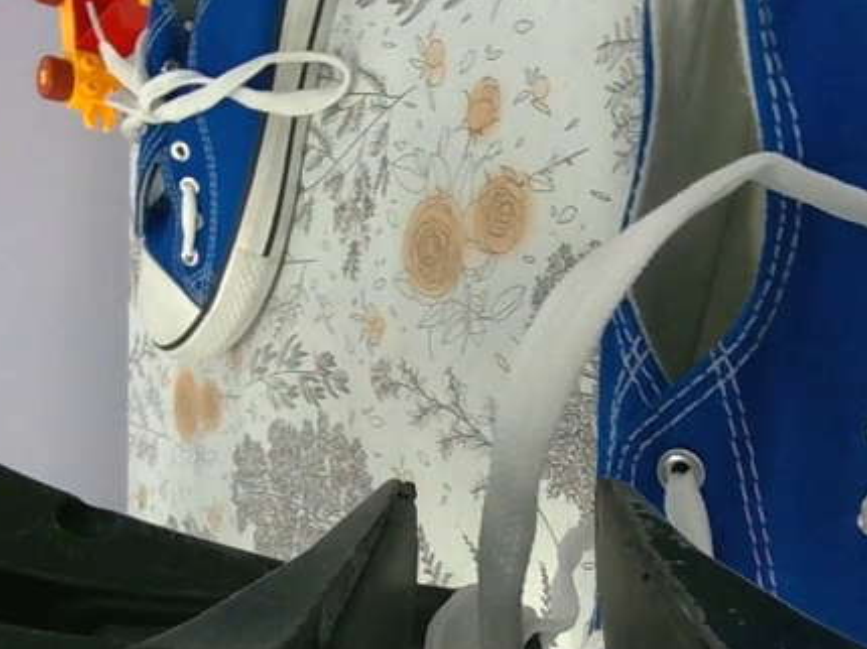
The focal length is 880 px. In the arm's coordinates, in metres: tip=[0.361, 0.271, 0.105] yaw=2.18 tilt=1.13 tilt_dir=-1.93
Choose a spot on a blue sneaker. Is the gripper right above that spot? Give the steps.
Blue sneaker: pixel (835, 55)
Spot straight below the gripper: (821, 458)
Offset right in the picture ~ 0.039 m
Offset up in the picture ~ 0.074 m
Picture right, in the arm's axes = (cos(yaw), sin(yaw)) = (cos(2.18), sin(2.18)) = (-0.572, 0.820)
Picture up, in the arm's axes = (-sin(yaw), cos(yaw)) = (-0.820, -0.572)
Move = offset right * picture right + offset up * picture up = 0.039 * (-0.572, 0.820) + 0.074 * (-0.820, -0.572) = (-0.083, -0.010) m
New position = tip + move = (0.361, 0.271) + (-0.083, -0.010) = (0.278, 0.261) m
Length of the move = sqrt((-0.083)**2 + (-0.010)**2) = 0.084 m
Lined up (within 0.02 m)? 0.084 >= 0.02, so no
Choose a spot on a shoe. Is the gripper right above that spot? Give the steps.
Shoe: pixel (224, 85)
Spot straight below the gripper: (821, 458)
Offset right in the picture ~ -0.247 m
Offset up in the picture ~ 0.143 m
Picture right, in the arm's axes = (cos(yaw), sin(yaw)) = (cos(2.18), sin(2.18)) = (-0.572, 0.820)
Picture up, in the arm's axes = (-sin(yaw), cos(yaw)) = (-0.820, -0.572)
Move = offset right * picture right + offset up * picture up = -0.247 * (-0.572, 0.820) + 0.143 * (-0.820, -0.572) = (0.024, -0.284) m
New position = tip + move = (0.361, 0.271) + (0.024, -0.284) = (0.385, -0.013) m
Length of the move = sqrt(0.024**2 + (-0.284)**2) = 0.285 m
Lined up (within 0.02 m)? 0.285 >= 0.02, so no
